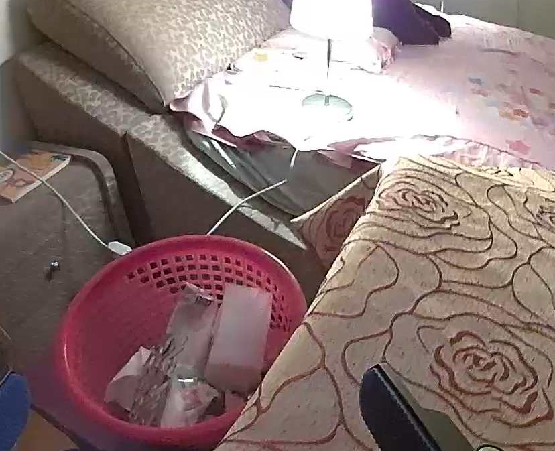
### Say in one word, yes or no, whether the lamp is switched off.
No

### If I'm looking through this camera, how far away is the bed at (x=534, y=100)?
~36.6 inches

### what depth is the rose-patterned bedspread at (x=501, y=355) at
~8.2 inches

### More than 20 inches between the camera and point (x=142, y=226)?
yes

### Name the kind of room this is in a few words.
A bedroom

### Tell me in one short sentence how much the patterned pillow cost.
I can't tell the pillow's price from the photo.

### I want to know how far the basket at (x=179, y=348) is from the rose-patterned bedspread at (x=501, y=355).
~9.7 inches

